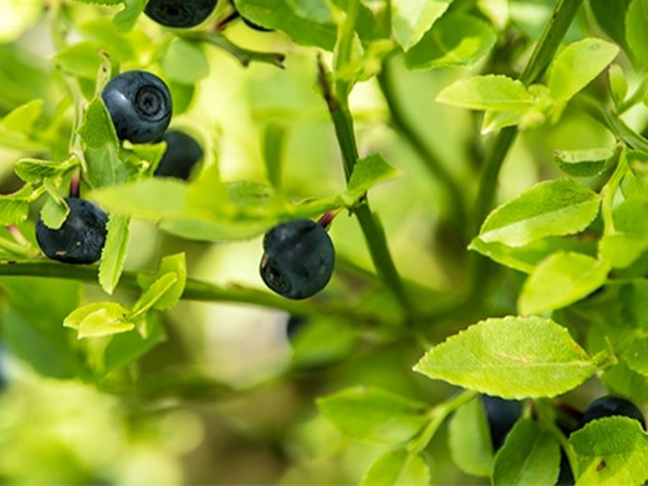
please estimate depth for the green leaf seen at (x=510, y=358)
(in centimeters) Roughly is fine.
About 17 centimeters from the camera.
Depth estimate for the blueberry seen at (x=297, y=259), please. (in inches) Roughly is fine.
Approximately 7 inches.
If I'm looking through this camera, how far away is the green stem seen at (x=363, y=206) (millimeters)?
184 millimeters, roughly.
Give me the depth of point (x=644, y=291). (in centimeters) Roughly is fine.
The camera is 18 centimeters from point (x=644, y=291).
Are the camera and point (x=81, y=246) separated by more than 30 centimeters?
No.
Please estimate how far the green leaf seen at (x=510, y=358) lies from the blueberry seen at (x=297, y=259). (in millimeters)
Estimated: 24 millimeters.
